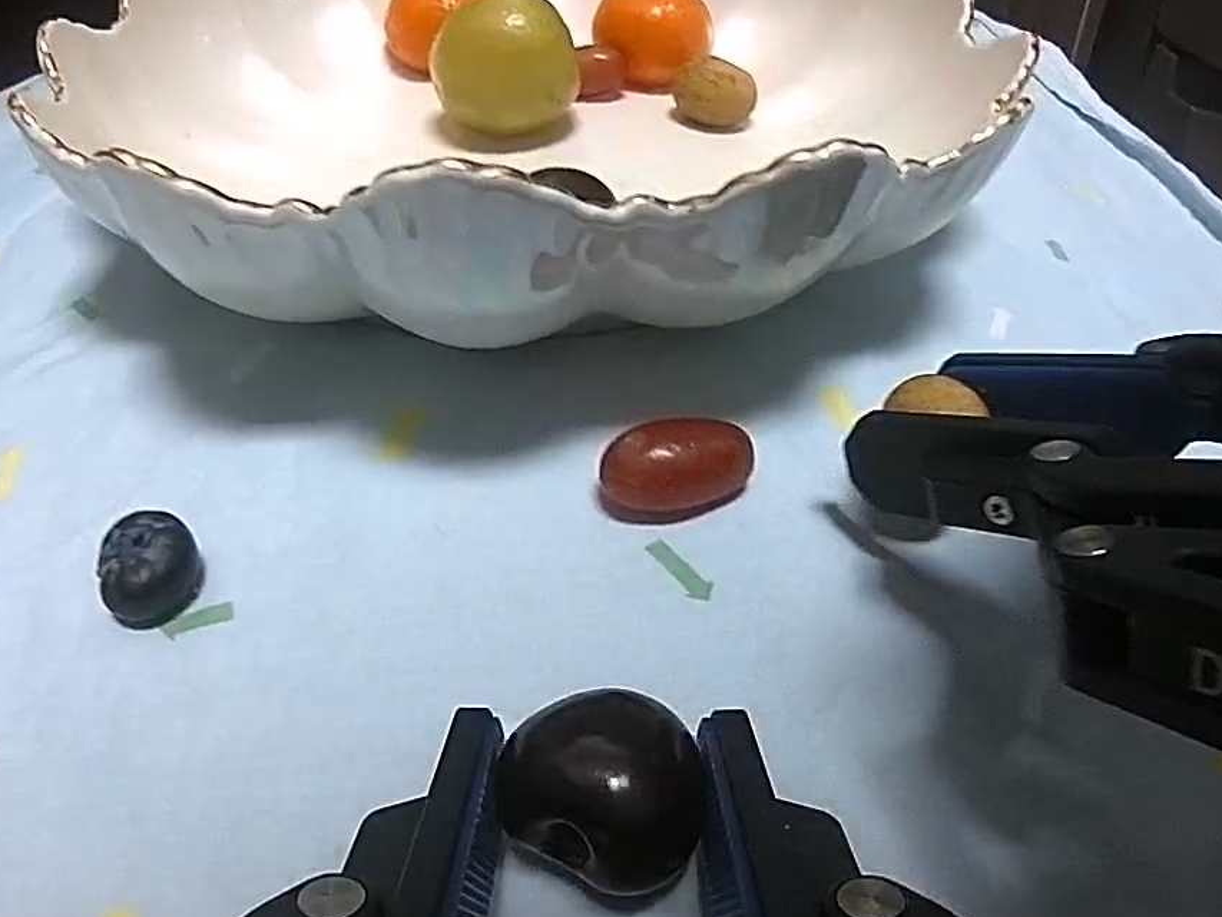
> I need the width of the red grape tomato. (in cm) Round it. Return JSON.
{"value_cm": 2}
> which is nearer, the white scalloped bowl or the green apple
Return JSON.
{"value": "white scalloped bowl"}
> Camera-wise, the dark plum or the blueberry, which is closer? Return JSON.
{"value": "dark plum"}
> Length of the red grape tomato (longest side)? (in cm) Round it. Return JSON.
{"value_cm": 3}
